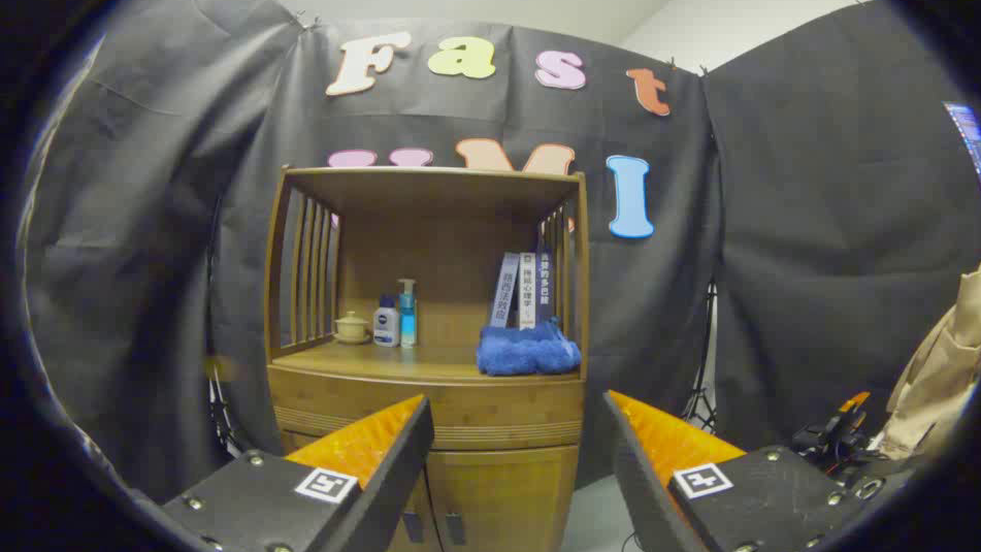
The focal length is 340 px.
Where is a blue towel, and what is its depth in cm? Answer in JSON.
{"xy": [518, 351], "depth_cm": 56.1}
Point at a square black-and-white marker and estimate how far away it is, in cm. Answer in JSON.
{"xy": [701, 485], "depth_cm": 6.2}
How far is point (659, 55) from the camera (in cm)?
137.8
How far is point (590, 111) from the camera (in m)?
1.074
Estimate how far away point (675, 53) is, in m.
1.341
